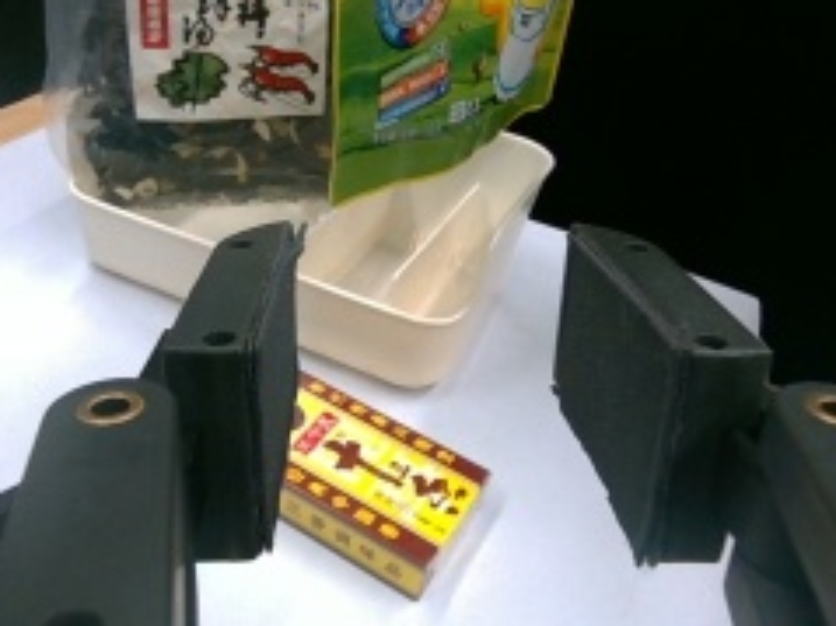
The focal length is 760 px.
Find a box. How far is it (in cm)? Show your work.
Location: (383, 487)
Opposite edges: (333, 548), (400, 425)
Apparent size = √((400 - 333)² + (548 - 425)²) = 140 px
Actual size ≈ 6.0 cm
Distance = focal length · actual size / apparent size = 760 · 6.0 / 140 = 32.6 cm
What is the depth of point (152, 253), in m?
0.39
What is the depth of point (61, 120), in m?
0.38
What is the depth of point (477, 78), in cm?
30.2
